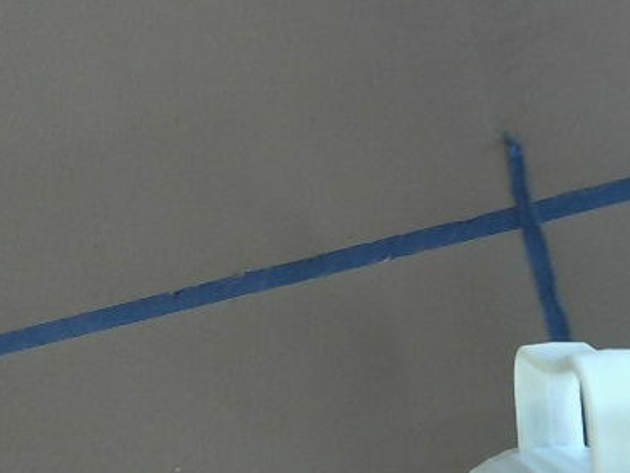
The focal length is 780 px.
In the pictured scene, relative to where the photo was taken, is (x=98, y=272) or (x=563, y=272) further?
(x=98, y=272)

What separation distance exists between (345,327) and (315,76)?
0.379 feet

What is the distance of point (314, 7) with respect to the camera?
0.363 meters

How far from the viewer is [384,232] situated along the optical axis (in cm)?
35.4

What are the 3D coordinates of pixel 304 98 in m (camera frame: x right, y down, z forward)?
(-0.005, -0.063, 0.363)

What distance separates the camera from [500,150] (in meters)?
0.346

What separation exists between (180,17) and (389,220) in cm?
13.5

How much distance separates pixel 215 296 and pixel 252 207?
0.146ft

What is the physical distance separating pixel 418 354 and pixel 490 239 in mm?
62

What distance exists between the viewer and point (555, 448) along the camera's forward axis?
22.0cm

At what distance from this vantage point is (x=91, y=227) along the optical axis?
37.9 centimetres

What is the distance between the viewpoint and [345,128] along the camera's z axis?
0.359m

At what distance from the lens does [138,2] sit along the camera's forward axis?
0.378 metres

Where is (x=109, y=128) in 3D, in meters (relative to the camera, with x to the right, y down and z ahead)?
(-0.095, -0.050, 0.379)

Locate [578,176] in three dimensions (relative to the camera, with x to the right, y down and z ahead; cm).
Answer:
(11.7, -2.7, 33.9)

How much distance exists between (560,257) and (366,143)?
0.102m

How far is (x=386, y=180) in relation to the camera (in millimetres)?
355

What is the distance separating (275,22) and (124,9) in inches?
2.81

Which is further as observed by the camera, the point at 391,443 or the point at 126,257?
the point at 126,257

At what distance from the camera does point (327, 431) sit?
356mm
